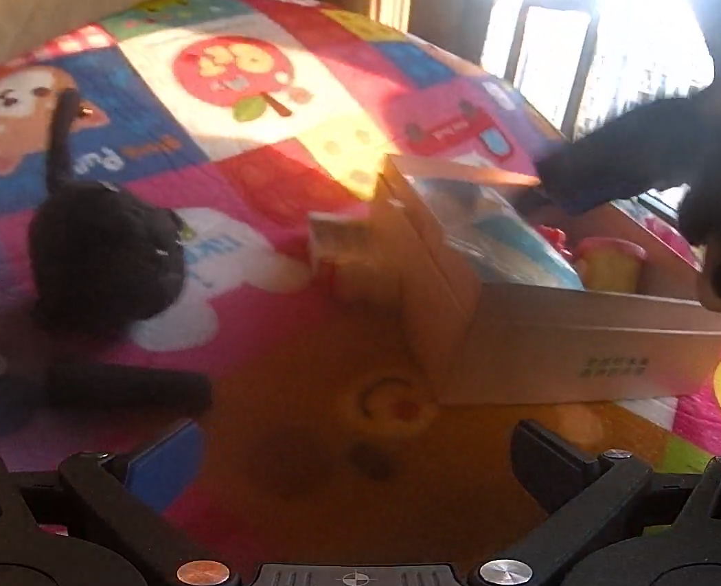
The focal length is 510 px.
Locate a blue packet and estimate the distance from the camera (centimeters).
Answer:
(518, 249), 26.3 centimeters

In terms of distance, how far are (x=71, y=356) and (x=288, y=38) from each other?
48.0 cm

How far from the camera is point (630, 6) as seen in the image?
2.321 m

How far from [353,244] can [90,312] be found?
190mm

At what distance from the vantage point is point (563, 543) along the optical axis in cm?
6.8

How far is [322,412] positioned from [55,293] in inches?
5.62

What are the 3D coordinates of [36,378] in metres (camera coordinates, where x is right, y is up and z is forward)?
(-0.152, -0.040, 0.205)

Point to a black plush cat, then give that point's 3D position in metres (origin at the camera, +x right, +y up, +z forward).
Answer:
(106,252), at (-0.117, 0.019, 0.216)

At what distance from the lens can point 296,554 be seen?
0.536ft

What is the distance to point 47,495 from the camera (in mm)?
81

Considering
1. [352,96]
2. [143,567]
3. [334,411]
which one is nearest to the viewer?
[143,567]

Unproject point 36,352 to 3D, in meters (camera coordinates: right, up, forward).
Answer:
(-0.162, -0.029, 0.220)

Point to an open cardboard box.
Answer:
(579, 341)

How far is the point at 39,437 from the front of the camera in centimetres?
17.8

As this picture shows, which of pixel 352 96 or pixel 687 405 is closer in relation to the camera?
pixel 687 405

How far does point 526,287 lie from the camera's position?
220 millimetres

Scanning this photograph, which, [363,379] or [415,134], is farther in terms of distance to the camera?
[415,134]

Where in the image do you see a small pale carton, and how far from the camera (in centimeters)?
(339,242), 36.0 centimeters

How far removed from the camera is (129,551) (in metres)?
0.065

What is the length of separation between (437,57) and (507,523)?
644 mm

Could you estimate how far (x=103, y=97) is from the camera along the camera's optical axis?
40.5 centimetres

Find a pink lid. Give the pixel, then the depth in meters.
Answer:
(612, 243), 0.352 meters
